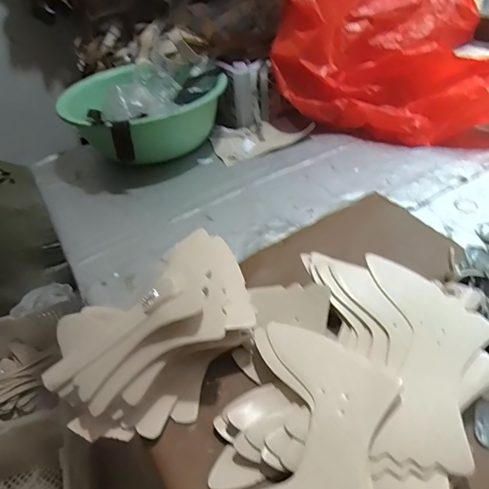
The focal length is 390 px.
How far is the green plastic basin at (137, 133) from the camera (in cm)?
80.1
